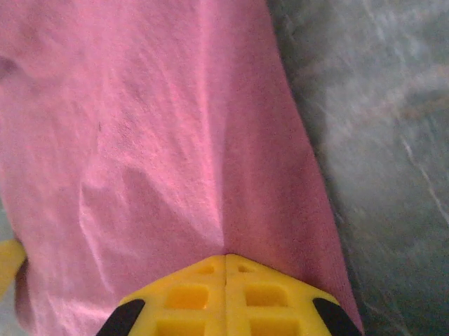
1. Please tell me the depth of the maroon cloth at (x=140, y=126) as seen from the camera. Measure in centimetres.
Around 11.4 centimetres.
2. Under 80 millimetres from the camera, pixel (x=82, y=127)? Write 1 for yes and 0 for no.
0
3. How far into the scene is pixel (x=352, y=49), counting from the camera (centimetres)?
Depth: 6.8 centimetres.
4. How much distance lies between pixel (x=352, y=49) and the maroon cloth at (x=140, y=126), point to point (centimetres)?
roughly 8.2 centimetres
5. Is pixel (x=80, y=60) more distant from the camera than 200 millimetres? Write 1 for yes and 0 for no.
0
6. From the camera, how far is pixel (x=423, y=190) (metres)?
Close to 0.062 metres.
